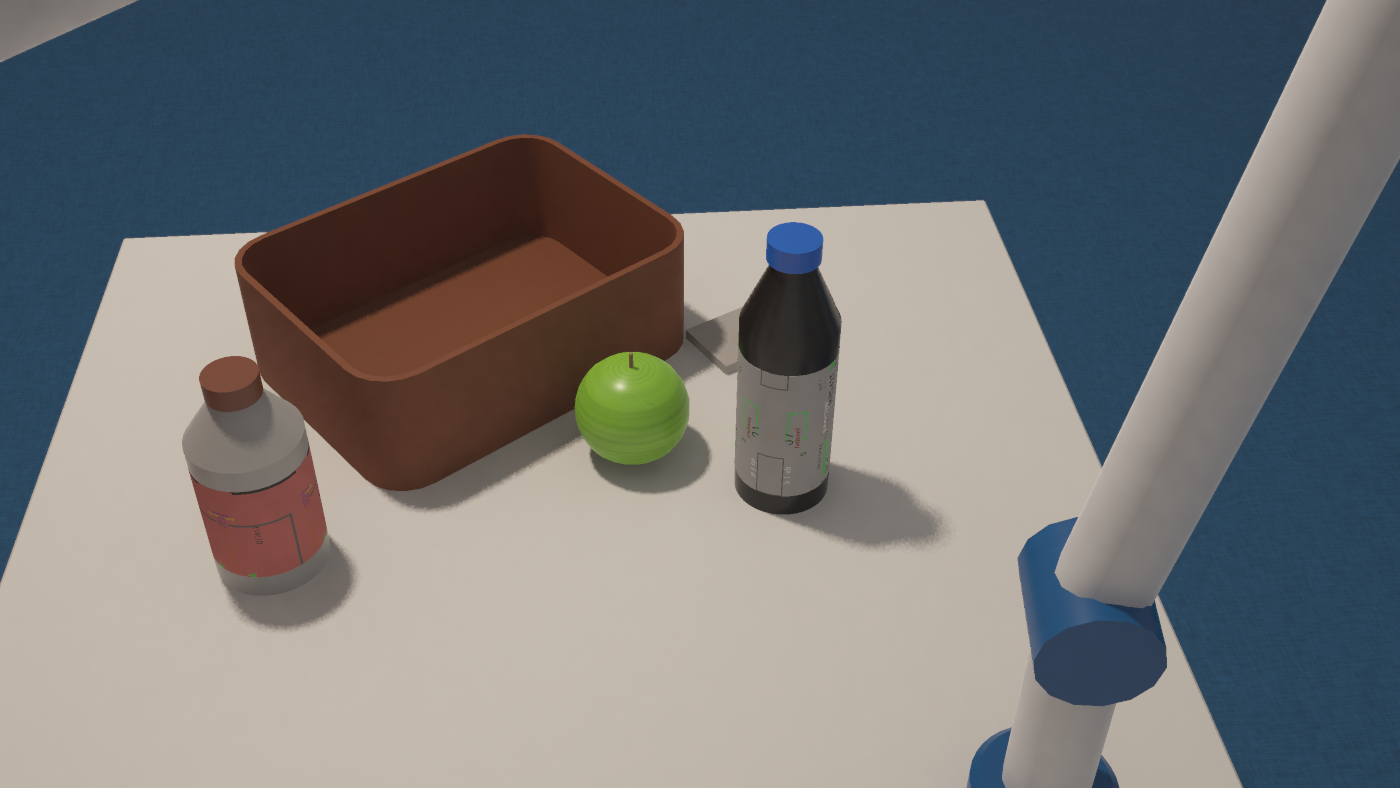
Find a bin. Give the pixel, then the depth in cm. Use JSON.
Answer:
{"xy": [452, 290], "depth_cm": 105.1}

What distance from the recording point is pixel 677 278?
967 mm

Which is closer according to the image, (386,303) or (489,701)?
(489,701)

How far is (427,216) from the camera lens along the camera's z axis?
1036mm

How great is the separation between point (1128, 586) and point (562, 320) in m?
0.425

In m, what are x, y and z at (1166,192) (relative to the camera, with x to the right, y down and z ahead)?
(0.813, -0.351, 2.618)

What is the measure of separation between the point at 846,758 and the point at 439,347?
41.1cm

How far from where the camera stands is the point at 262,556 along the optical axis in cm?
81.5

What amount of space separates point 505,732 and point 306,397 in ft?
0.904

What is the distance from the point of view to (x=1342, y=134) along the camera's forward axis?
459mm

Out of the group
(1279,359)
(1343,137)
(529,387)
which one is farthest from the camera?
(529,387)

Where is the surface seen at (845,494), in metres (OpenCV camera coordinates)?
(0.087, 0.060, 0.900)

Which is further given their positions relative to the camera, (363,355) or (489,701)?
(363,355)

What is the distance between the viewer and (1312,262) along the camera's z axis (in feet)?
1.599

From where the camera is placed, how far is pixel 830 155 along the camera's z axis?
270.5 centimetres

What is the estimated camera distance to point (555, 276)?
106.5 cm

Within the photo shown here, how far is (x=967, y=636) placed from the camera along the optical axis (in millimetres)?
815

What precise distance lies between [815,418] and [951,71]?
7.376 ft
